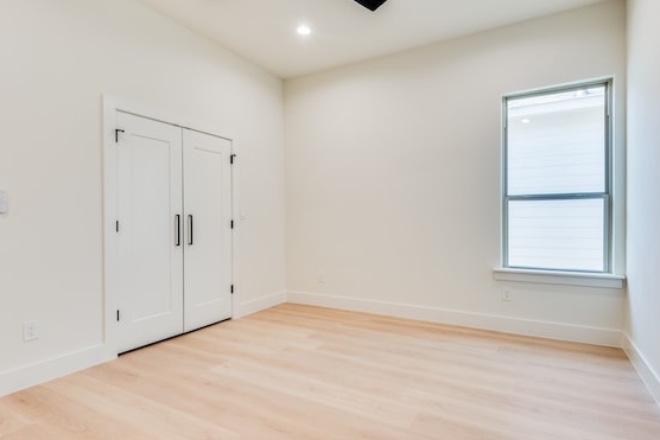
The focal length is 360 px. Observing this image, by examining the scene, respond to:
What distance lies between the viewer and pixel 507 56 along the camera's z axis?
11.4ft

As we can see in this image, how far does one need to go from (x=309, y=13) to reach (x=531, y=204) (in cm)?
281

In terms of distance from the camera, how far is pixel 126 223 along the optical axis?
312 centimetres

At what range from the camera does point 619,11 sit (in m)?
3.01

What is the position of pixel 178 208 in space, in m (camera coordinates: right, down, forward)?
(-1.47, -0.11, 3.55)

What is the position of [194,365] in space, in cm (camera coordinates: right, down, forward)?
(-106, 115, 283)

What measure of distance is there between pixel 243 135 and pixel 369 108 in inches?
60.7

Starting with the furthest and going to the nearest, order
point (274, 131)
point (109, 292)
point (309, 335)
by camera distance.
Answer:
point (274, 131)
point (309, 335)
point (109, 292)

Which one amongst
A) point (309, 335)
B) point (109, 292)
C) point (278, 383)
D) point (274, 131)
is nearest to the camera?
point (278, 383)

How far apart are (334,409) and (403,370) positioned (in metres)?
0.74

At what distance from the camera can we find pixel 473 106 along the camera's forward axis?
3.64 m

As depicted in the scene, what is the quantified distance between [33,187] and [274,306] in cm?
282

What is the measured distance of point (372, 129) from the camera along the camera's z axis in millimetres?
4252

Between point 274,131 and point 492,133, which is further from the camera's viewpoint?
point 274,131

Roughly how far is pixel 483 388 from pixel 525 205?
193 centimetres

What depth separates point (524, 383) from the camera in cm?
240

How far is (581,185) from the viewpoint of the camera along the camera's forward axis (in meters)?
3.21

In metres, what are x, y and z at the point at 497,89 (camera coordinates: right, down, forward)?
(1.69, -1.31, 3.52)

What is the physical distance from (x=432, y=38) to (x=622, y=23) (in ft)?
5.40

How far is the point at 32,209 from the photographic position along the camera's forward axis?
2.56 meters

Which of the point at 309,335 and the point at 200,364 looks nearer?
the point at 200,364

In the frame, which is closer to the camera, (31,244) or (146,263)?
(31,244)

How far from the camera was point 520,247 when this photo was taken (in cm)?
350
